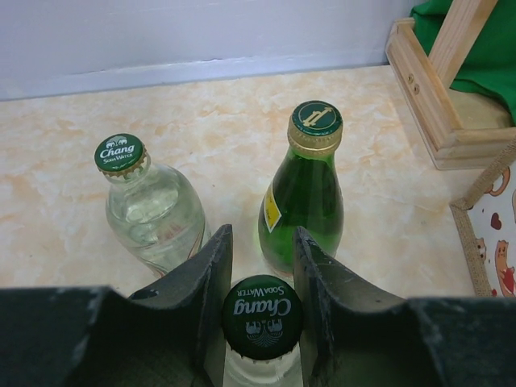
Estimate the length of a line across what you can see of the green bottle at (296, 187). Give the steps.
Actual size ≈ 4.7 cm
Opposite edges: (268, 187), (339, 187)
Size in pixels = 339 - 268 = 71 px
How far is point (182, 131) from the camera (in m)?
0.408
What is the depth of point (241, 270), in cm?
30.7
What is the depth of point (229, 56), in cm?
48.0
